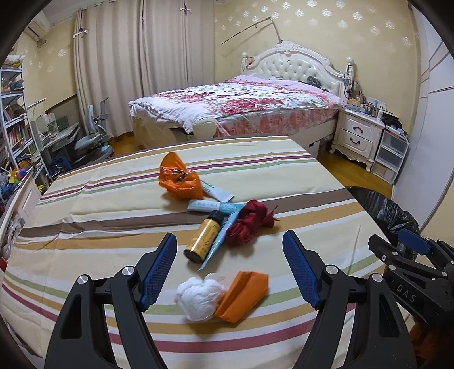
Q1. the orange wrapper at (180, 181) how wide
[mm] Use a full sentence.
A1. The real width of the orange wrapper at (180, 181) is roughly 45 mm.

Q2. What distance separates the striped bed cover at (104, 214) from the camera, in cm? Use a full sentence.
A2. The striped bed cover at (104, 214) sits 24 cm from the camera.

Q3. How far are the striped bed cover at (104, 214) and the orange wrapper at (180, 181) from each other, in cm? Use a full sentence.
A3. distance from the striped bed cover at (104, 214) to the orange wrapper at (180, 181) is roughly 15 cm

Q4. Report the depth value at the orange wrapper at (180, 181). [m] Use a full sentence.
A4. Along the camera's viewing axis, the orange wrapper at (180, 181) is 0.25 m out.

